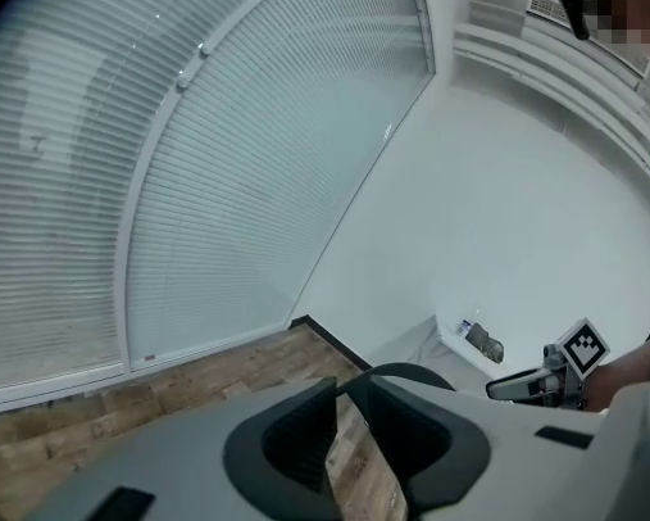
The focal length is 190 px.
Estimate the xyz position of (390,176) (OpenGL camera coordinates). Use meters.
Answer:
(0.479, 0.653, -1.379)

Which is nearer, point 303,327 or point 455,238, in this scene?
point 455,238

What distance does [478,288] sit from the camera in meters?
1.08

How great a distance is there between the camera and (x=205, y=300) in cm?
84.4

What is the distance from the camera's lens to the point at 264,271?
1074 millimetres

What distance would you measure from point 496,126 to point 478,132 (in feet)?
0.64

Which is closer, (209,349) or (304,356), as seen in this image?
(209,349)

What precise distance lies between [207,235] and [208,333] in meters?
0.56

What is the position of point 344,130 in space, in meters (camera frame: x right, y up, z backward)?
(0.082, 0.693, -0.941)

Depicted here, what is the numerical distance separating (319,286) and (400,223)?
85.2cm

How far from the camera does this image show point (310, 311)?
5.773 feet

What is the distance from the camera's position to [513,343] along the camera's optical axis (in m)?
0.91

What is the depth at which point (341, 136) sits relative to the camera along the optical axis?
953 millimetres

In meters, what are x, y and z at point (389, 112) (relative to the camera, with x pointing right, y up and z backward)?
(0.383, 0.992, -1.088)

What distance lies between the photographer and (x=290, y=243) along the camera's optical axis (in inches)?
44.19

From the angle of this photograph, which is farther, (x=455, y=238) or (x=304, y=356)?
(x=304, y=356)

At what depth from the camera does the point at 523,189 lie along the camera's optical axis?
3.114 feet

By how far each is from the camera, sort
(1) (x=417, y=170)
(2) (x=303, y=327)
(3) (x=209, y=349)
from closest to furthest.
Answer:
(3) (x=209, y=349) → (1) (x=417, y=170) → (2) (x=303, y=327)

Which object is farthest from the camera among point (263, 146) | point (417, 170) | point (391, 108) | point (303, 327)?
point (303, 327)

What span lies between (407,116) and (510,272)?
1438 millimetres

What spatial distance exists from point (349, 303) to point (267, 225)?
3.109 ft

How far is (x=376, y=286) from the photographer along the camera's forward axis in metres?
1.44

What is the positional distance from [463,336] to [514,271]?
2.177 ft
